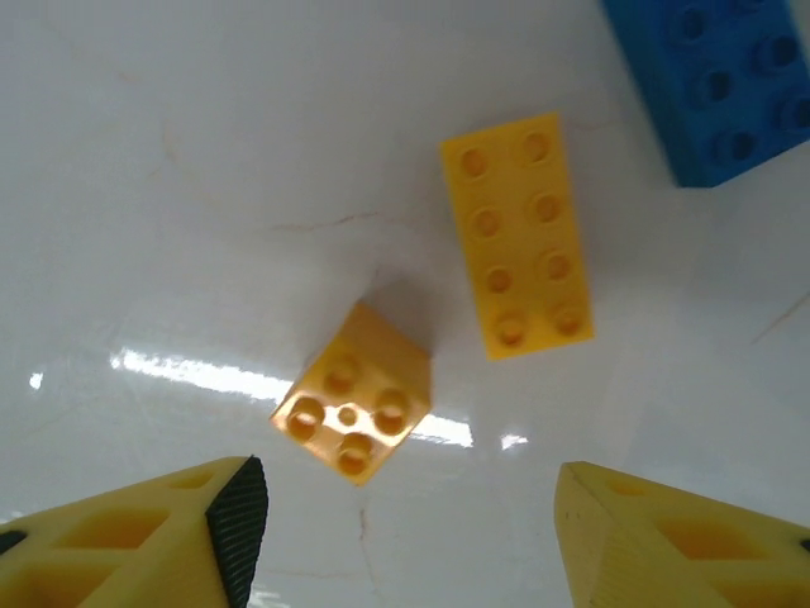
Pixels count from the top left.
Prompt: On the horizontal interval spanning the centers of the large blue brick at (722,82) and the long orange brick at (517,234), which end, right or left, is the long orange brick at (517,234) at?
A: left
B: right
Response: A

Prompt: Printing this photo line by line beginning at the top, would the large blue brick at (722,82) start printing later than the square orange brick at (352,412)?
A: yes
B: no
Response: B

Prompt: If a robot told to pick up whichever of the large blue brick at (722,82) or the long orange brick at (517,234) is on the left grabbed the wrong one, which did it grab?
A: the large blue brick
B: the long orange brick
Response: A

